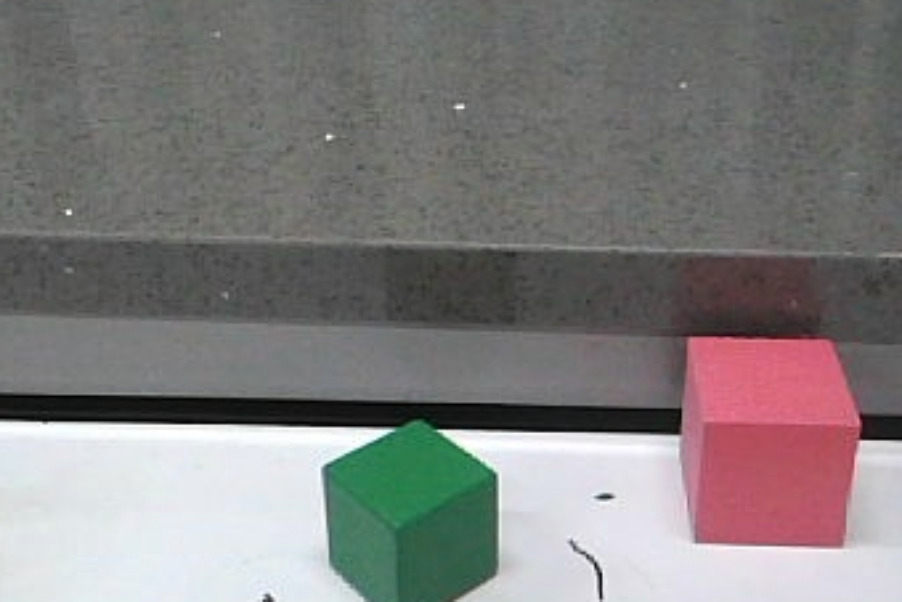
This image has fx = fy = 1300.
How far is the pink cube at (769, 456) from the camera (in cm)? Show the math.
Real size ≈ 8.1 cm
Edges: (767, 542), (773, 340)
Apparent size = √((773 − 767)² + (542 − 340)²) = 202 px
Distance from the camera = focal length × real size ÷ apparent size = 1300 × 8.1 ÷ 202 = 52.1 cm
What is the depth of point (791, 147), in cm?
63.2
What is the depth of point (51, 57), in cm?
74.4
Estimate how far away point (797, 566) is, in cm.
51.1
